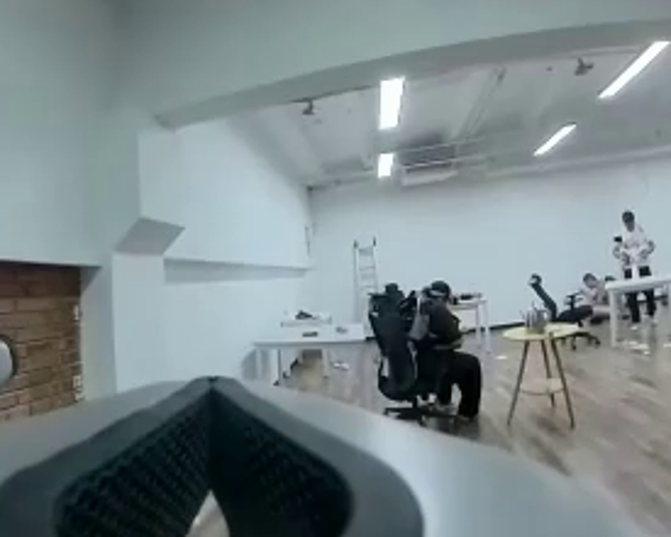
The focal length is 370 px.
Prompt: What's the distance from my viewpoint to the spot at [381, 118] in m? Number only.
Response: 3.78

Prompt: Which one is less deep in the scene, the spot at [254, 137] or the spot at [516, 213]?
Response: spot at [254, 137]

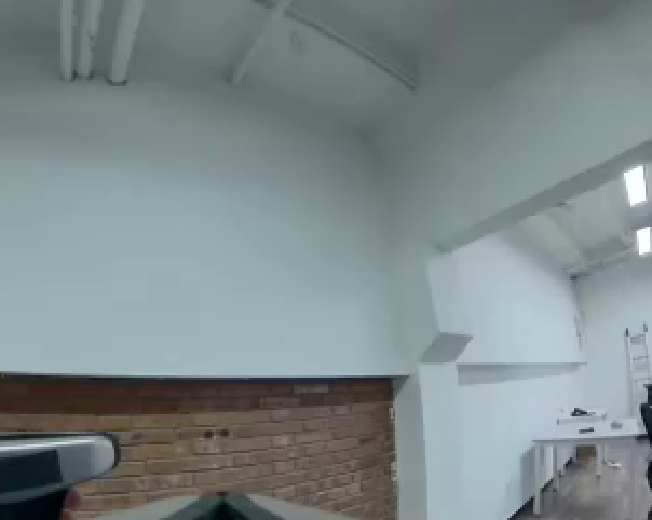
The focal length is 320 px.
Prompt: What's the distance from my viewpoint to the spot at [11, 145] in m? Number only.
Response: 0.92

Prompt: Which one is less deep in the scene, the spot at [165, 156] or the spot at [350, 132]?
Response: spot at [165, 156]

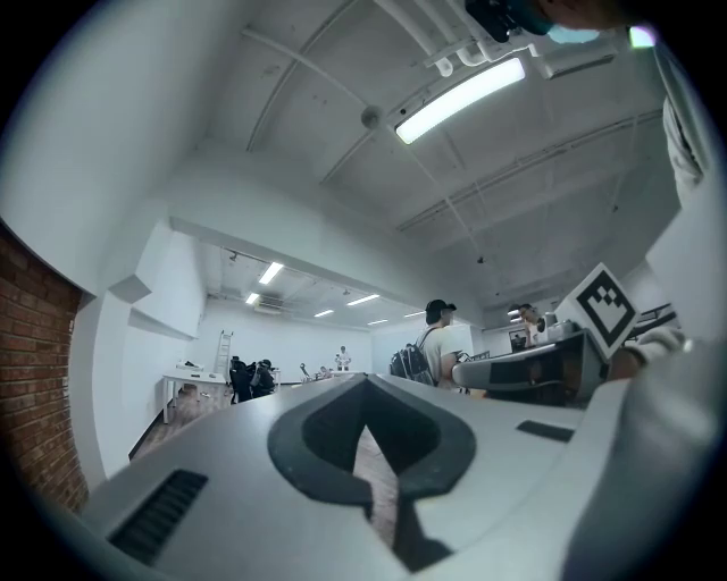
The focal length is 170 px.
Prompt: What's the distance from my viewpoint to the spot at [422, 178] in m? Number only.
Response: 2.04

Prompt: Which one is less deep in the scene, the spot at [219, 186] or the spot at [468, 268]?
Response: spot at [219, 186]

